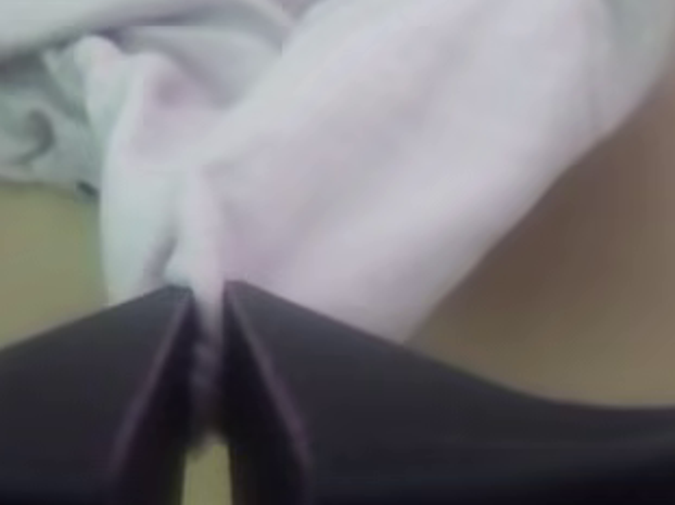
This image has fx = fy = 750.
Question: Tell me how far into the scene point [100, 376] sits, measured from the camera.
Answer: Somewhere near 6.3 cm.

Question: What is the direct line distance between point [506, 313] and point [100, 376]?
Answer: About 26.4 cm apart.

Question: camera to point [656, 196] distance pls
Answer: Roughly 29.6 cm.

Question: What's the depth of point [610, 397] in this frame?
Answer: 29.5 cm from the camera.

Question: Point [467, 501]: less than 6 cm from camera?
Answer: yep

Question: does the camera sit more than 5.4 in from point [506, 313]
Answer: yep

